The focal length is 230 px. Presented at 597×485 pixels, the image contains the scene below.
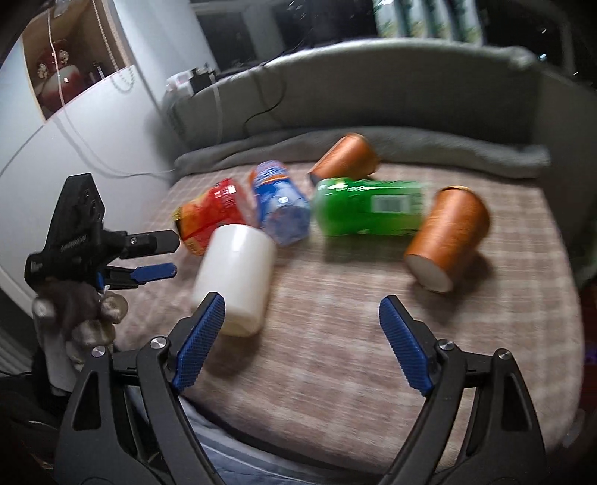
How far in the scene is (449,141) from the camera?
25.6cm

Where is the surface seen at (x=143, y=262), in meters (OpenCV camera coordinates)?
(-0.278, 0.048, 0.338)

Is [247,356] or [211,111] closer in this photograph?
[247,356]

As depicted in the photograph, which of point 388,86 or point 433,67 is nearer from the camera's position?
point 433,67

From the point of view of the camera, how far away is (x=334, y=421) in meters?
0.13

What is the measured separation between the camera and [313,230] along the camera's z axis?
278 millimetres

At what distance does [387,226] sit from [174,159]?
0.62 metres

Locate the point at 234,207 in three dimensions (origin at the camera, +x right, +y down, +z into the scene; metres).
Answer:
(-0.075, -0.032, 0.254)

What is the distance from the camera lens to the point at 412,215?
7.64 inches

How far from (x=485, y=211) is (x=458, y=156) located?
0.15m

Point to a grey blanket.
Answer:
(410, 146)

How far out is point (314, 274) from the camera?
23.4 cm

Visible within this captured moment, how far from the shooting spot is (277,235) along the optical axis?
254 millimetres

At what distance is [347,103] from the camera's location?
325 millimetres

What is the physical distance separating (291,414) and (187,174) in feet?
1.89

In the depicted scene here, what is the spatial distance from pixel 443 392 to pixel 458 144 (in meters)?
0.32

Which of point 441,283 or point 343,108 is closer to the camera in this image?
point 441,283

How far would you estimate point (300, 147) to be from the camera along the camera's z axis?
0.38 meters
